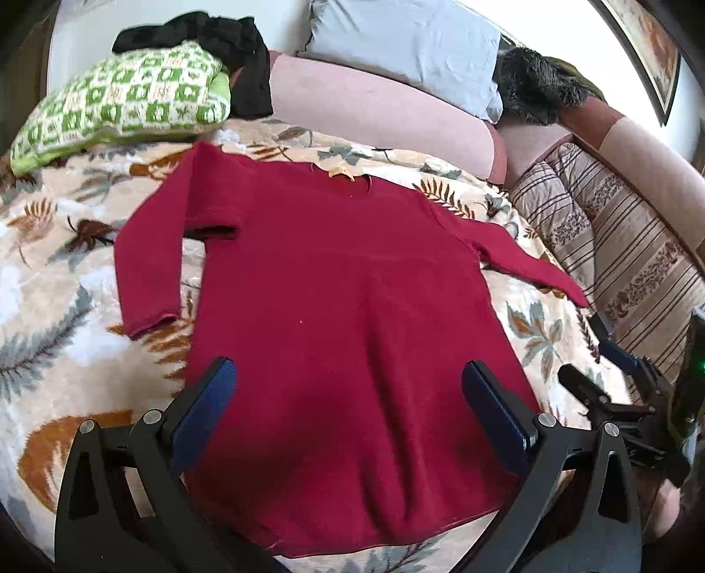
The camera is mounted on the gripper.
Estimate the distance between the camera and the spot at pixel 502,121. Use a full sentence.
The camera depth at the spot at pixel 502,121 is 74.2 cm.
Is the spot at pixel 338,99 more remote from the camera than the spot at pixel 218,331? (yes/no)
yes
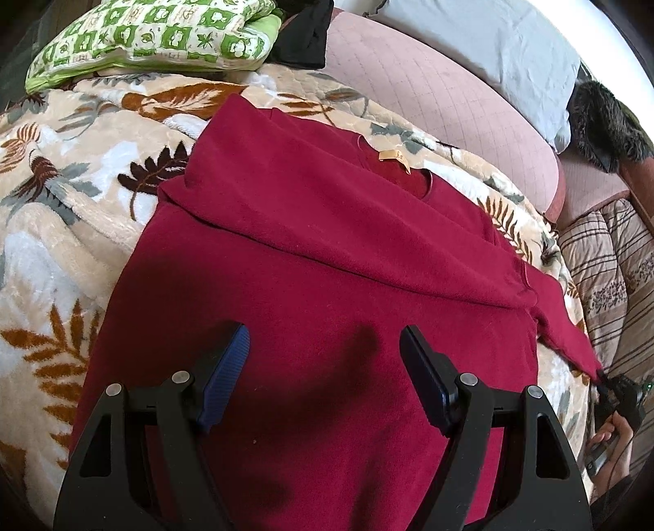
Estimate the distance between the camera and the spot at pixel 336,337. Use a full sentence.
The camera depth at the spot at pixel 336,337 is 13.4 cm.
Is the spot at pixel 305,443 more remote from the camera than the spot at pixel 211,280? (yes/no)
no
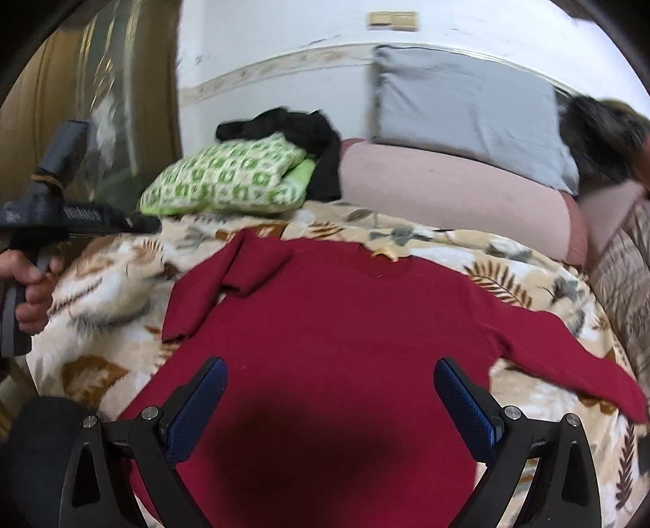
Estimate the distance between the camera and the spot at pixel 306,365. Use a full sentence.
The camera depth at the spot at pixel 306,365 is 25.5 cm.
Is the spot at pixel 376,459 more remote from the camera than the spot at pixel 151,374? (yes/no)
no
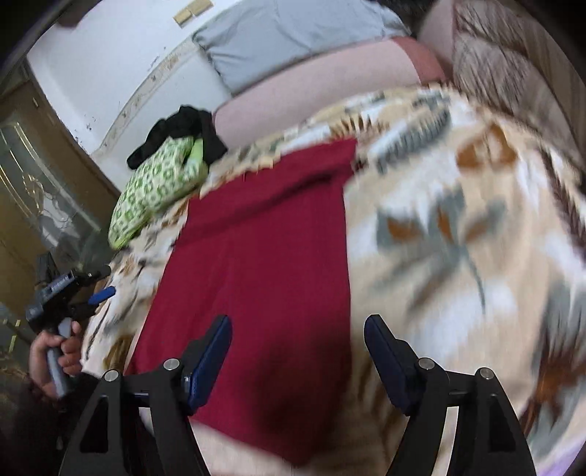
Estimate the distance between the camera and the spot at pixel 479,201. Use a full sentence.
The camera depth at the spot at pixel 479,201 is 17.6 cm.
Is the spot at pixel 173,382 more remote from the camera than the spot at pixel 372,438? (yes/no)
no
